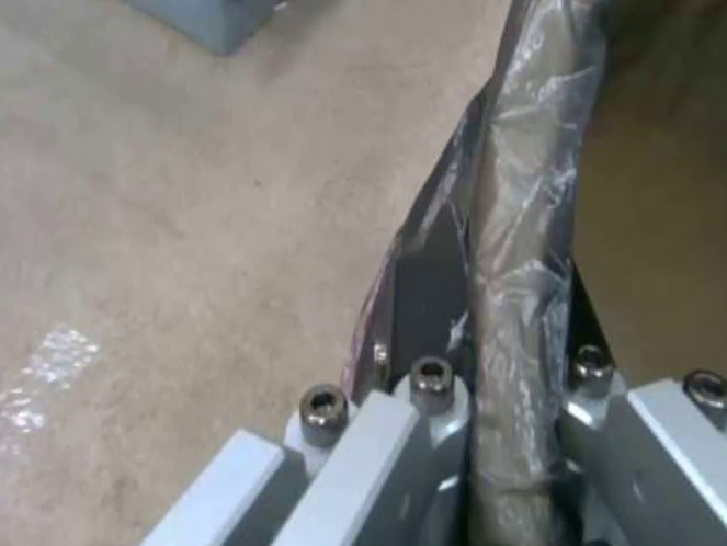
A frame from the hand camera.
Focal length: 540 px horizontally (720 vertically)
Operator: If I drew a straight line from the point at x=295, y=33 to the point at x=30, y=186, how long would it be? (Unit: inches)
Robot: 13.9 in
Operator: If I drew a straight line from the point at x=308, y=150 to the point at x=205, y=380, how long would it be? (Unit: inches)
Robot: 9.8 in
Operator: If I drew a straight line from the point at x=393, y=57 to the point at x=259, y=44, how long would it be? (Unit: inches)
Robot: 7.2 in
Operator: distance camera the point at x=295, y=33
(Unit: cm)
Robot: 75.2 cm
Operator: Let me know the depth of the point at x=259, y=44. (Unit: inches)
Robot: 28.7 in
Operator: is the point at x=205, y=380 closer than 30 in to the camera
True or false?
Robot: true
